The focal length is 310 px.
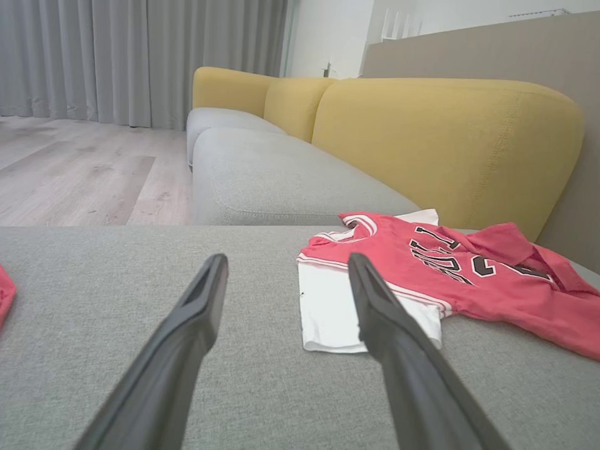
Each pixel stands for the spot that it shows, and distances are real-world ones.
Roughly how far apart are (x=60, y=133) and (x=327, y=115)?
2276 millimetres

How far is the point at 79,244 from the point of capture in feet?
1.05

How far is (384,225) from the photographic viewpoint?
1.431ft

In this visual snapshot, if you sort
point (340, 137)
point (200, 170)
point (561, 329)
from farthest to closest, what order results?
point (340, 137) > point (200, 170) > point (561, 329)

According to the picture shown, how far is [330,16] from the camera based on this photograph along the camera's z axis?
2.23 m

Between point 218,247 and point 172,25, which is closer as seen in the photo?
point 218,247

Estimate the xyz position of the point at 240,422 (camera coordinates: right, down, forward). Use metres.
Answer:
(-0.035, 0.117, 0.173)

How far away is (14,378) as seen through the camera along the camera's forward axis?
167mm

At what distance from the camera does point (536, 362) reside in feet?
0.87

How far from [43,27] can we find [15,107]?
0.80 meters

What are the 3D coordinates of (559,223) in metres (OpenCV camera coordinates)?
(0.704, -0.004, 0.840)

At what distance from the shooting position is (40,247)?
0.30 metres

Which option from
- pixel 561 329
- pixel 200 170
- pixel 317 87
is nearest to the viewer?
pixel 561 329

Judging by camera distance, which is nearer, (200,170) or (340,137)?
(200,170)

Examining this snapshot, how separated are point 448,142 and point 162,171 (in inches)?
64.32

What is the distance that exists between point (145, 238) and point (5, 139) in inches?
101.58

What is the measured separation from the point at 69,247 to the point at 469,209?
31.89 inches

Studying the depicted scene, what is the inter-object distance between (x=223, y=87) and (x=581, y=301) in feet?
8.89

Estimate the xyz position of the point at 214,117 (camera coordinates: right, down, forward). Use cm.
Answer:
(-52.0, -64.8, 185.0)

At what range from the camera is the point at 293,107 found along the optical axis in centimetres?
195.3

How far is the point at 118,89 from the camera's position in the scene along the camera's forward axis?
301.4 cm

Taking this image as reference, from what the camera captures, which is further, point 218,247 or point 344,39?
point 344,39

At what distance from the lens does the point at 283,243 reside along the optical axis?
396 mm
